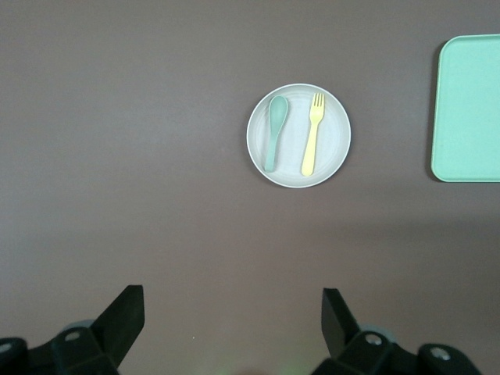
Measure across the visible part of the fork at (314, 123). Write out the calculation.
Physical size ≈ 16.2 cm
Edge pixels: (307, 176), (319, 93)
Apparent size = √((319 − 307)² + (176 − 93)²) = 84 px
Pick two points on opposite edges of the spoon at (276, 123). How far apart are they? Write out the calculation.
Physical size ≈ 14.3 cm
Edge pixels: (273, 169), (279, 96)
Apparent size = √((279 − 273)² + (169 − 96)²) = 73 px
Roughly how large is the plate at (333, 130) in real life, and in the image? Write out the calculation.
Physical size ≈ 20.3 cm
Edge pixels: (298, 83), (298, 187)
Apparent size = 187 − 83 = 104 px
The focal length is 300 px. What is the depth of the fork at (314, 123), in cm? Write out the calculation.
Distance = focal length × physical size ÷ apparent size = 300 × 16.2 ÷ 84 = 57.9 cm
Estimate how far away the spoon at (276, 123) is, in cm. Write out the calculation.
Distance = focal length × physical size ÷ apparent size = 300 × 14.3 ÷ 73 = 58.8 cm
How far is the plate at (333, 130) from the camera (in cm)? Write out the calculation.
Distance = focal length × physical size ÷ apparent size = 300 × 20.3 ÷ 104 = 58.6 cm
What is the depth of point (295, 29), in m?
0.578
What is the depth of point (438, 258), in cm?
60.9
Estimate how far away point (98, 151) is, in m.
0.648
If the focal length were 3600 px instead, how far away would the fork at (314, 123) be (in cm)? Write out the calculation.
Distance = focal length × physical size ÷ apparent size = 3600 × 16.2 ÷ 84 = 694.3 cm
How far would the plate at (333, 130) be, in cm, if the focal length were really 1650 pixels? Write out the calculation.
Distance = focal length × physical size ÷ apparent size = 1650 × 20.3 ÷ 104 = 322.1 cm
